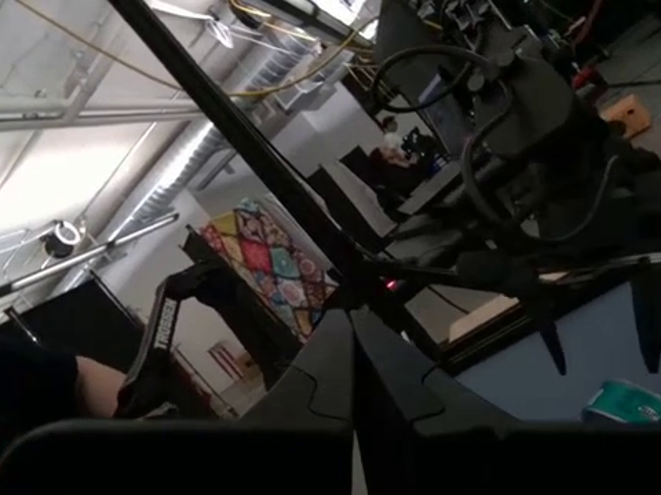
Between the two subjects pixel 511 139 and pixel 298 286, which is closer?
pixel 511 139

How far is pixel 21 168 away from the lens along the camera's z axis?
11.484ft

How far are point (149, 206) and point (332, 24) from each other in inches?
108.65

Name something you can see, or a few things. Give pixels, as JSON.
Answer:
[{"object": "teal tin", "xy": [635, 403]}]

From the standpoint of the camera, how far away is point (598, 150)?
0.320 metres

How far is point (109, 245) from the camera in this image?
4.780 metres

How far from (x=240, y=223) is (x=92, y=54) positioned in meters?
1.658

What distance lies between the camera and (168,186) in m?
4.897

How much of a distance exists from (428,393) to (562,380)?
0.550 metres

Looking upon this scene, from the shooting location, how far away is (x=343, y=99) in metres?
5.115

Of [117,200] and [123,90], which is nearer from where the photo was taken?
[123,90]

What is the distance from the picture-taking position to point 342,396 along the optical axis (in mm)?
64

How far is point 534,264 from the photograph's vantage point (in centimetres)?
35.7

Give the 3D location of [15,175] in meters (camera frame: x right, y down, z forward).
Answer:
(-2.590, -0.594, 3.524)

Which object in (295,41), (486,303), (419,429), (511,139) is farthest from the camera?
(295,41)

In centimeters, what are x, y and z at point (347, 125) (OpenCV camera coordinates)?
(18.9, -139.1, 512.6)

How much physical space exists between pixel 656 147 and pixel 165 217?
176.71 inches

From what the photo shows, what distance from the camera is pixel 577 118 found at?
294 mm
